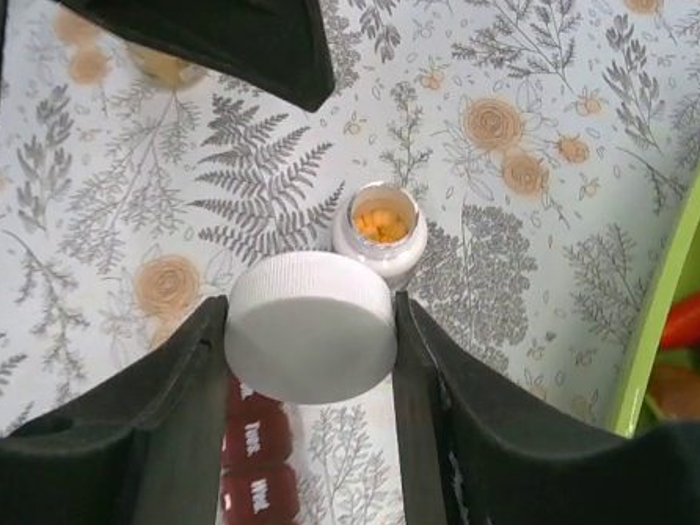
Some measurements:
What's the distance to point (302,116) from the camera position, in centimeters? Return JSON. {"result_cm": 41.2}
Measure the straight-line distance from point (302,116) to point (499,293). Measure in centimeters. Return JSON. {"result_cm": 17.3}
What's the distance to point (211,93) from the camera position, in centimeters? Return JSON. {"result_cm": 41.5}
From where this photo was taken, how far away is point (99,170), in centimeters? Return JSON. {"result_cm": 39.6}
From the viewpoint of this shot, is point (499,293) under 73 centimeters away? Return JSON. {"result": true}
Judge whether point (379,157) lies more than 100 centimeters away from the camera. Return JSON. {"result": false}
